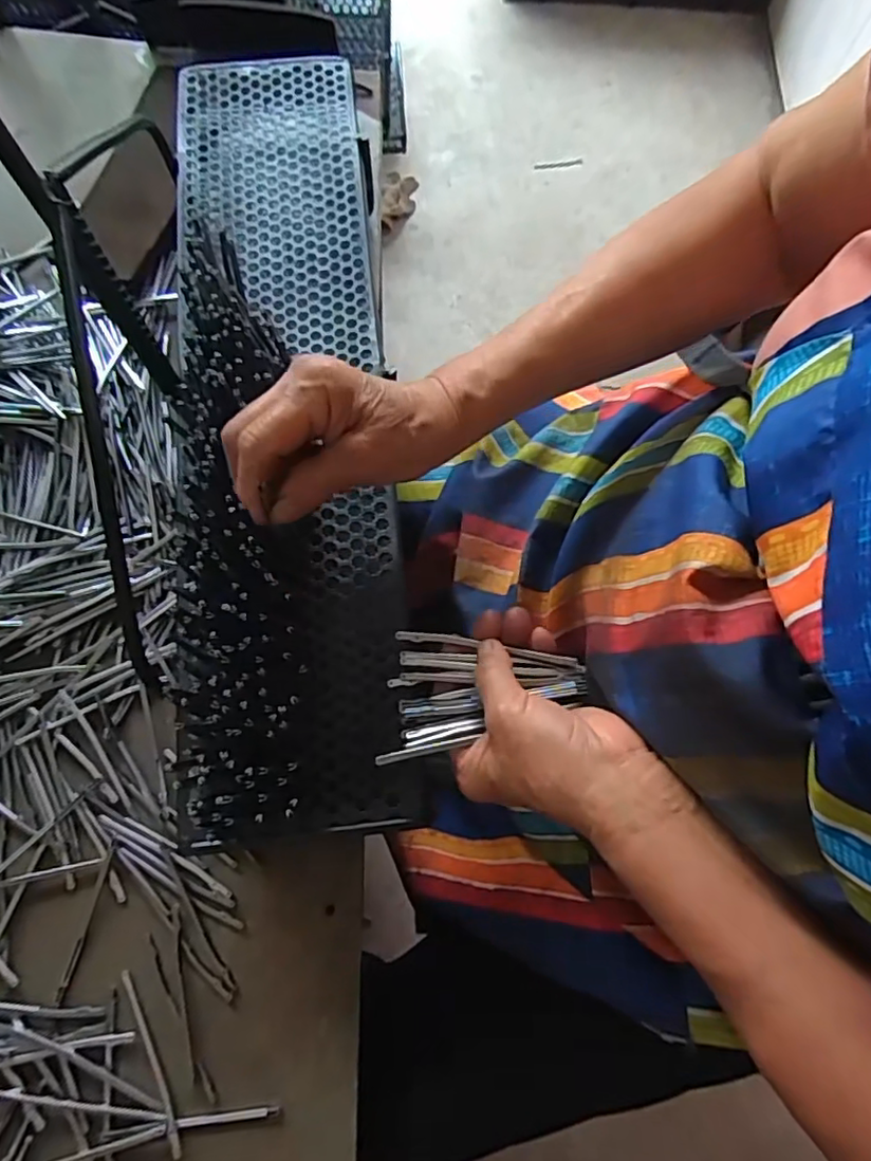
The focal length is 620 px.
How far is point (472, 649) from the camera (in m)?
0.360
